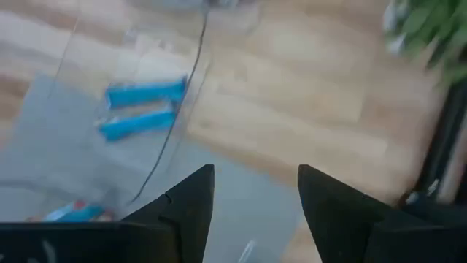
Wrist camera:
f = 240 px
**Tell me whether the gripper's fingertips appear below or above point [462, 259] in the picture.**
above

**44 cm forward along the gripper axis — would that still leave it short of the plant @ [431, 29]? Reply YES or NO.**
NO

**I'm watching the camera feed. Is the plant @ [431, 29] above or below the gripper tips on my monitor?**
above

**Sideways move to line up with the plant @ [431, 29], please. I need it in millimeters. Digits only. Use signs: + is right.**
206

